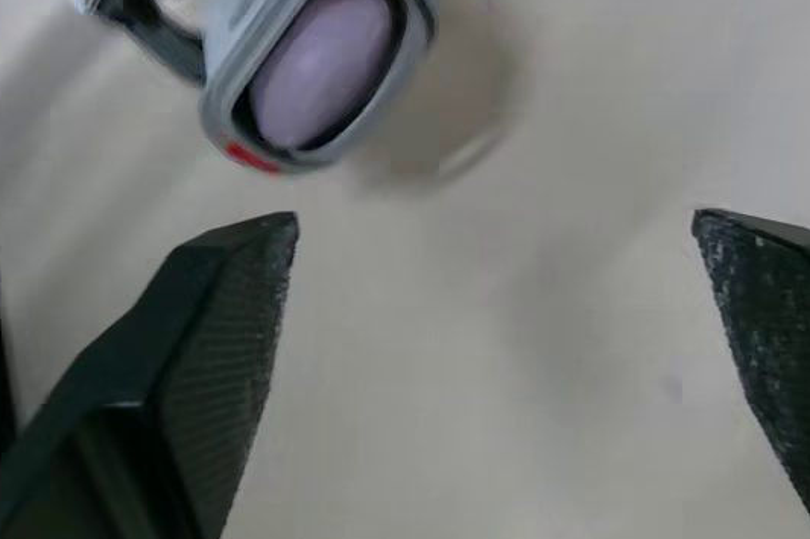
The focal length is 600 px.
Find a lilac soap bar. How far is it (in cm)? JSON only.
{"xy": [325, 66], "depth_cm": 14.6}
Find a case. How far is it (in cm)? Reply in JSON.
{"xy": [263, 3], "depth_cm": 14.2}
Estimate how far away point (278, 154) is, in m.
0.162
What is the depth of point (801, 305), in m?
0.072
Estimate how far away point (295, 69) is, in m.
0.147
